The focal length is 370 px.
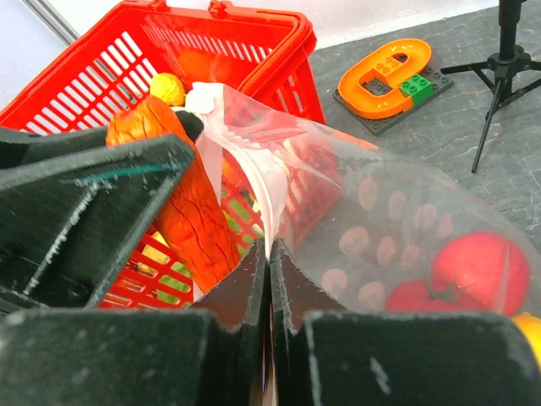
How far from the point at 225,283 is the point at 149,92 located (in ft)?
2.079

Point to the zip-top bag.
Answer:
(397,203)

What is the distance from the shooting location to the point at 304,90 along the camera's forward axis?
32.5 cm

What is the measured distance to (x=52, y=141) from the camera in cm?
16.8

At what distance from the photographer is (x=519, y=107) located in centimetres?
43.8

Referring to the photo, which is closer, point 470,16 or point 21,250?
point 21,250

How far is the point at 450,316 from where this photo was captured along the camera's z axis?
3.2 cm

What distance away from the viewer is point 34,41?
0.811 meters

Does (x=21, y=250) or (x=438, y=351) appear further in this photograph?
(x=21, y=250)

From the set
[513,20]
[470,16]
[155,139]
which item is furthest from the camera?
[470,16]

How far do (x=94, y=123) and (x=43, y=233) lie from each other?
55.0 cm

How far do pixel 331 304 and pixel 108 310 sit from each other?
0.058m

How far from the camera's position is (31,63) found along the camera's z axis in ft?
2.645

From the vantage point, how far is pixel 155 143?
0.431 feet

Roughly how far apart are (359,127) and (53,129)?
0.482 metres

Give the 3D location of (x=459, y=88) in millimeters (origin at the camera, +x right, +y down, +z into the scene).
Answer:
(258, -156, 494)

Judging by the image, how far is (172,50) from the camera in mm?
566

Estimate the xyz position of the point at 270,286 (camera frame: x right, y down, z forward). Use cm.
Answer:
(0.0, 2.2, 9.8)
